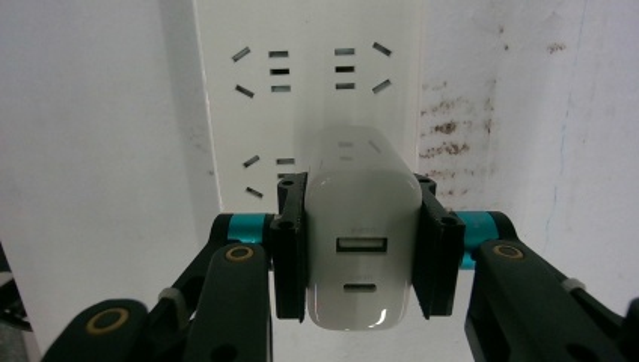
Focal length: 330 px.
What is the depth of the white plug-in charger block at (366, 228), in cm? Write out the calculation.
Physical size ≈ 2.8 cm
Opposite edges: (308, 228), (416, 228)
Size in the image = 416 − 308 = 108 px
Depth = focal length × physical size / size in the image = 330 × 2.8 / 108 = 8.6 cm
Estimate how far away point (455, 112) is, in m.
0.162
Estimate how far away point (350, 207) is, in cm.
8.2
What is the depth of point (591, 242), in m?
0.183
